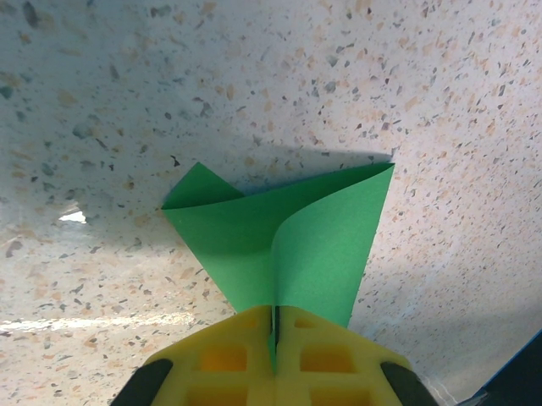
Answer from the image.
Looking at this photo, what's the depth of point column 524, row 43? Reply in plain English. I'd estimate 12.0 cm.
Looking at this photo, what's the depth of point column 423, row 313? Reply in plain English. I'd estimate 22.4 cm.
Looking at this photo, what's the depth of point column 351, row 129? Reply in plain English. I'd estimate 10.5 cm.
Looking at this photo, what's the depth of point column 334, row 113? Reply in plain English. I'd estimate 9.9 cm.
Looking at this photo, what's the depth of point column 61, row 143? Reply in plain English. I'd estimate 7.0 cm.
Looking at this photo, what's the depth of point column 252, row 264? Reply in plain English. I'd estimate 11.3 cm.
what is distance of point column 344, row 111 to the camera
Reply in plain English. 10.0 cm.
